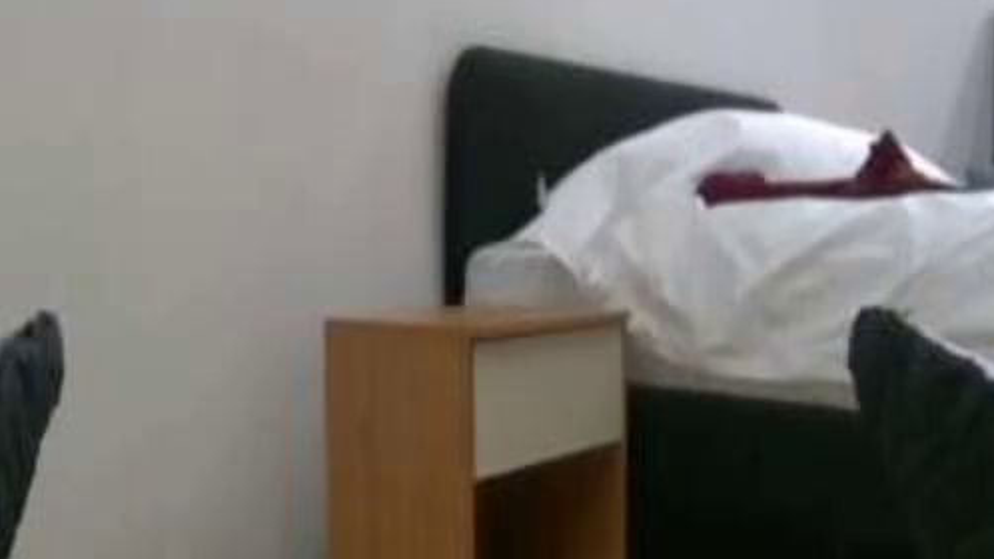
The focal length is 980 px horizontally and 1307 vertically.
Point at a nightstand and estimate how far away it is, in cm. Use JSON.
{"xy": [478, 420], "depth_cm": 137.6}
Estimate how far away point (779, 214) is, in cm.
155.1
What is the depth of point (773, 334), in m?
1.51
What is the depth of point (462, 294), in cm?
208.5
